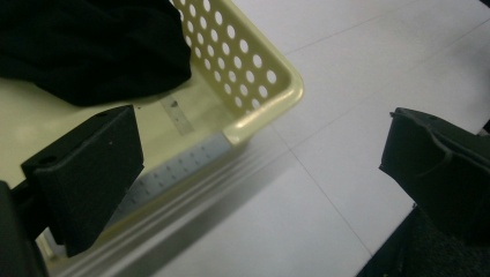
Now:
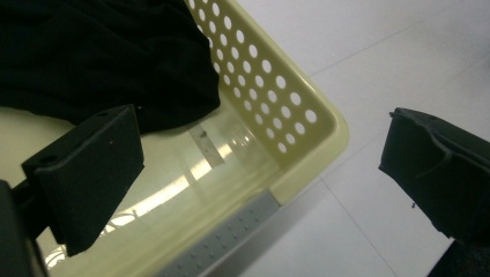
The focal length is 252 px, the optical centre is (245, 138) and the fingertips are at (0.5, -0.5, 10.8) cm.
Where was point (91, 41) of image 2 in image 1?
[59, 6]
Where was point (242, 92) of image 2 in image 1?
[211, 63]
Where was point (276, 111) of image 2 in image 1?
[242, 77]
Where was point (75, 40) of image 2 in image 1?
[43, 5]
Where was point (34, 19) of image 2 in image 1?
out of view
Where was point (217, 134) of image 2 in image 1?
[188, 105]
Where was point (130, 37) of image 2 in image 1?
[100, 5]
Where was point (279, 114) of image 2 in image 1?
[244, 80]
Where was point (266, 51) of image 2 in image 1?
[230, 17]
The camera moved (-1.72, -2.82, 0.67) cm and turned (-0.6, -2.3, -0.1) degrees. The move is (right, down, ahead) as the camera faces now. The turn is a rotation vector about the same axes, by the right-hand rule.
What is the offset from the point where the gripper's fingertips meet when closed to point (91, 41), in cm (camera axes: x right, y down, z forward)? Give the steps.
In image 1: (59, 6)
Lens distortion: small
With the camera's turn undone = (59, 6) rotated by (0.6, 2.3, 0.1) degrees = (73, 6)
Parallax in y = 6 − 41 = -35 px
Pixels from centre = 6 − 138 = -132 px
Depth = (focal length × move down − pixels from centre × move ahead) / parallax = (252 × (-2.82) − (-132) × 0.67) / (-35) = (-710.64 − (-88.44)) / (-35) = -622.2 / (-35) = 17.8 cm
Right of the camera ≈ -11.0 cm
Down from the camera ≈ -7.0 cm
Offset = (right, down, depth) − fingertips = (-11.0, -7.0, 17.8) − (0.5, -0.5, 10.8) = (-11.5, -6.5, 7.0) cm
Between the fingers? no
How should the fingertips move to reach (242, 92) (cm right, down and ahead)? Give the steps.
In image 1: (211, 63)
Lens distortion: small
With the camera's turn undone = (211, 63) rotated by (0.6, 2.3, 0.1) degrees = (221, 60)
Parallax in y = 60 − 92 = -32 px
Pixels from centre = 60 − 138 = -78 px
Depth = (focal length × move down − pixels from centre × move ahead) / parallax = (252 × (-2.82) − (-78) × 0.67) / (-32) = (-710.64 − (-52.26)) / (-32) = -658.38 / (-32) = 20.6 cm
Right of the camera = (x − centre x) × depth / focal length = (242 − 245) × 20.6 / 252 = -0.2 cm
Down from the camera = (y − centre y) × depth / focal length = (92 − 138) × 20.6 / 252 = -3.8 cm
Offset = (right, down, depth) − fingertips = (-0.2, -3.8, 20.6) − (0.5, -0.5, 10.8) = (-0.7, -3.3, 9.8) cm
Between the fingers? no
